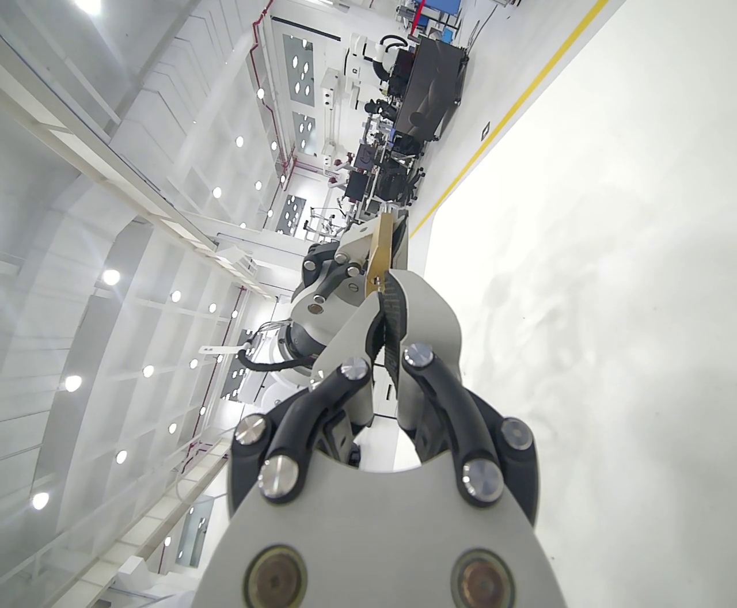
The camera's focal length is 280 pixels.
Question: So how far away from us is pixel 290,87 in this picture?
[A] 36 ft [B] 26 ft [C] 13 ft [D] 18 ft
Answer: D

Question: What's nearer the camera in this picture, pixel 612,350 or pixel 97,255?
[A] pixel 97,255 [B] pixel 612,350
Answer: B

Question: Checking: how far is pixel 223,167 from my camera right now?
[A] 15 ft [B] 31 ft [C] 22 ft
Answer: A

Question: Calculate the distance from pixel 112,411 to pixel 612,350.
[A] 17 ft [B] 3 ft [C] 5 ft [D] 10 ft
Answer: A

Question: Given pixel 516,432 and pixel 112,411, return the one closer to the camera.
[A] pixel 516,432 [B] pixel 112,411
Answer: A

Question: What is the distance between pixel 97,255 and pixel 290,87, measured point to point?
[A] 16 ft [B] 11 ft
Answer: A

